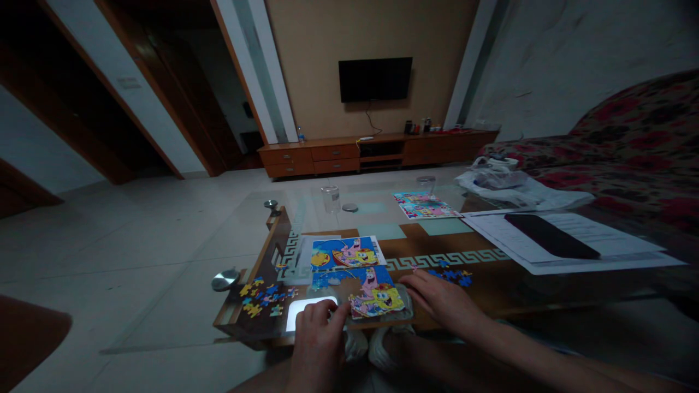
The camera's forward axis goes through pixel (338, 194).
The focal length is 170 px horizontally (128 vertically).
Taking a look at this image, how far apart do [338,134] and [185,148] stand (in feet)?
5.60

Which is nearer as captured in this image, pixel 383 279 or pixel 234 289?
pixel 383 279

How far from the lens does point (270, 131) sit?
69.34 inches

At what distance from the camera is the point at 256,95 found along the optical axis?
1549 millimetres

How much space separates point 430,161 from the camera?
6.135ft

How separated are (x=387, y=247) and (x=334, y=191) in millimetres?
491

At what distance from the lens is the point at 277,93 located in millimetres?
1564

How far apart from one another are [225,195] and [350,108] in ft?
5.71

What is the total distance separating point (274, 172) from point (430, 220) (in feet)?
5.20

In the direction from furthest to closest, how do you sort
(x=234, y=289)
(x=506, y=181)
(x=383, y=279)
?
(x=506, y=181), (x=234, y=289), (x=383, y=279)

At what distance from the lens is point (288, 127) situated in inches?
69.81

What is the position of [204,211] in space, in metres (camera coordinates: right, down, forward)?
(-1.107, 0.189, 1.411)

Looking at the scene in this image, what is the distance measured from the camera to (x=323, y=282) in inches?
13.24

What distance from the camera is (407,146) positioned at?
1678 millimetres

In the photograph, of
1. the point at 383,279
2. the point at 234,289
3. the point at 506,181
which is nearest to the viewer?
the point at 383,279

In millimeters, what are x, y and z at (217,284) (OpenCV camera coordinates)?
(-252, 250, 355)

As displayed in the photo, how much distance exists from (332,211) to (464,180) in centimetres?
55.0

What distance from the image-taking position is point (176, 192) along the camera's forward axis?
1.81 meters

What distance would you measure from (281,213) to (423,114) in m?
2.16

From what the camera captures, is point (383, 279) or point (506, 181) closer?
point (383, 279)

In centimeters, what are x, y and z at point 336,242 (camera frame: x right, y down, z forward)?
(-0.4, 16.4, 43.5)

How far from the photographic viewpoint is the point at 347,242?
0.43 m
